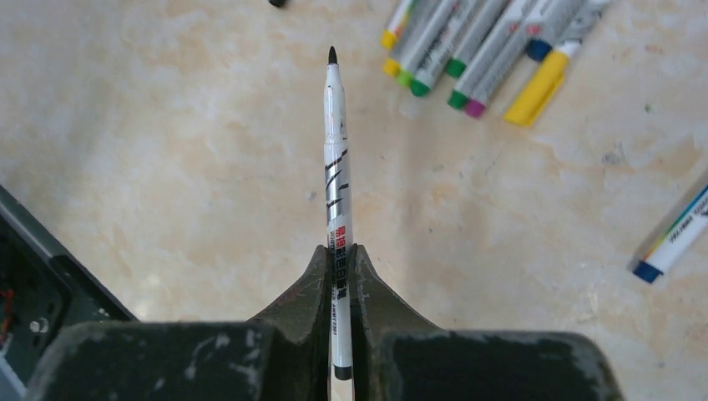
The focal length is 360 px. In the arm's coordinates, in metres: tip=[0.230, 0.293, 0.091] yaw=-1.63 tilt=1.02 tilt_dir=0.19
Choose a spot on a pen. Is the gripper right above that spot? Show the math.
Pen: pixel (337, 190)
Where the gripper would land: (391, 248)
Gap right in the image ≈ 0.008 m (as if seen from straight overhead; perspective puts the point's pixel left of the landing spot)
Gap up in the image ≈ 0.022 m
Image right, in the arm's axes = (cos(yaw), sin(yaw)) = (cos(-1.63), sin(-1.63)) = (-0.059, -0.998)
Image up, in the arm's axes = (-sin(yaw), cos(yaw)) = (0.998, -0.059)
Move = gap right × image right + gap up × image up = 0.008 × (-0.059, -0.998) + 0.022 × (0.998, -0.059) = (0.021, -0.009) m
New position = tip + move = (0.230, 0.293) + (0.021, -0.009) = (0.251, 0.284) m
Distance to move = √(0.021² + (-0.009)²) = 0.023 m
Lined up (within 0.02 m)? 0.023 ≥ 0.02, so no
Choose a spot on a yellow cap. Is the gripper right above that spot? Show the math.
Yellow cap: pixel (529, 104)
Where the gripper would land: (391, 248)
Gap right in the image ≈ 0.079 m
Gap up in the image ≈ 0.076 m
Image right, in the arm's axes = (cos(yaw), sin(yaw)) = (cos(-1.63), sin(-1.63)) = (-0.059, -0.998)
Image up, in the arm's axes = (-sin(yaw), cos(yaw)) = (0.998, -0.059)
Move = gap right × image right + gap up × image up = 0.079 × (-0.059, -0.998) + 0.076 × (0.998, -0.059) = (0.071, -0.083) m
New position = tip + move = (0.230, 0.293) + (0.071, -0.083) = (0.301, 0.210) m
Distance to move = √(0.071² + (-0.083)²) = 0.109 m
Lined up (within 0.02 m)? 0.109 ≥ 0.02, so no
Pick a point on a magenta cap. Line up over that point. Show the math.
Magenta cap: pixel (475, 109)
Where the gripper would land: (391, 248)
Gap right in the image ≈ 0.052 m
Gap up in the image ≈ 0.076 m
Image right, in the arm's axes = (cos(yaw), sin(yaw)) = (cos(-1.63), sin(-1.63)) = (-0.059, -0.998)
Image up, in the arm's axes = (-sin(yaw), cos(yaw)) = (0.998, -0.059)
Move = gap right × image right + gap up × image up = 0.052 × (-0.059, -0.998) + 0.076 × (0.998, -0.059) = (0.073, -0.056) m
New position = tip + move = (0.230, 0.293) + (0.073, -0.056) = (0.303, 0.237) m
Distance to move = √(0.073² + (-0.056)²) = 0.092 m
Lined up already (within 0.02 m)? 0.092 ≥ 0.02, so no
